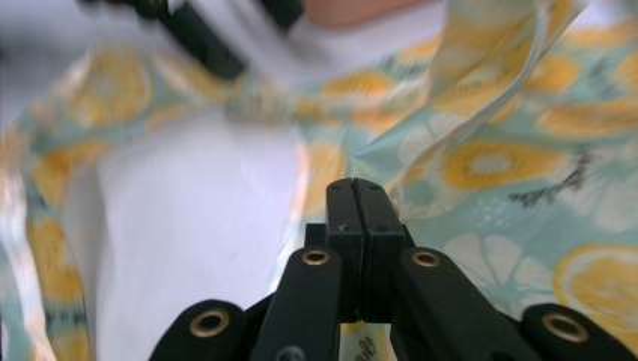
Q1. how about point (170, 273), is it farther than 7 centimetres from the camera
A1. Yes

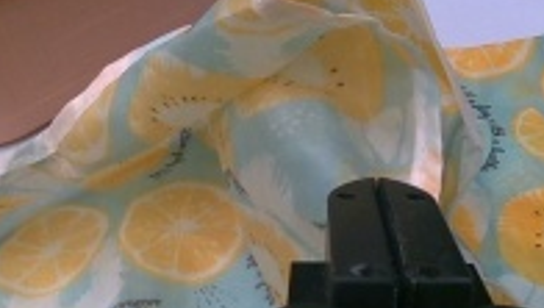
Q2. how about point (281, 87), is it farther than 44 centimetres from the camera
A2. No

